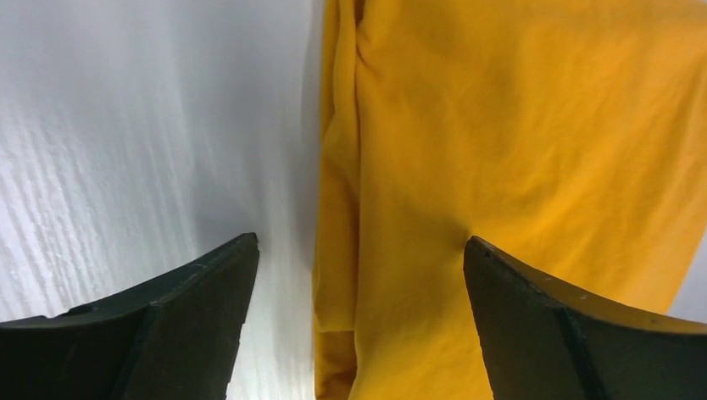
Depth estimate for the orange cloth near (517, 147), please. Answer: around 15.6 cm
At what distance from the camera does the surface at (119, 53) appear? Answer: around 11.9 cm
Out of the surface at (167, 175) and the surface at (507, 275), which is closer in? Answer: the surface at (507, 275)
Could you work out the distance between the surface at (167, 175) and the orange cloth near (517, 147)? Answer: around 14.1 cm
